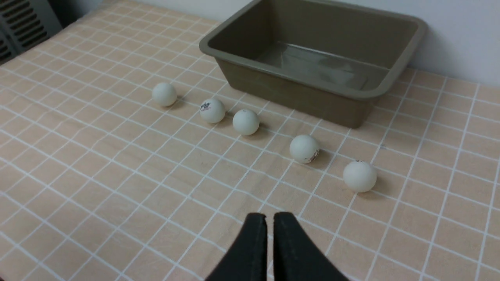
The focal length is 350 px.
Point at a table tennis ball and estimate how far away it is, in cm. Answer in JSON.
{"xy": [360, 173], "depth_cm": 42.4}
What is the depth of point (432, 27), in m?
0.56
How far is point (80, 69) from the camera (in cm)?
71.0
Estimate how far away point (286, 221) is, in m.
0.11
